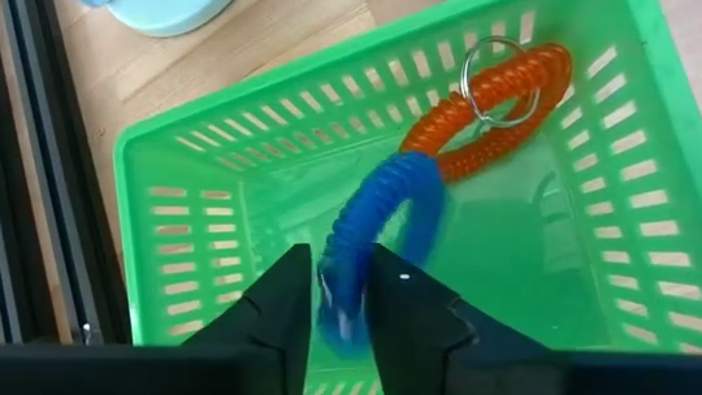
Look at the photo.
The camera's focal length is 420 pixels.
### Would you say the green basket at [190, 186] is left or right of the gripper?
left

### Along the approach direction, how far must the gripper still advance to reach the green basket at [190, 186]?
approx. 5.8 cm

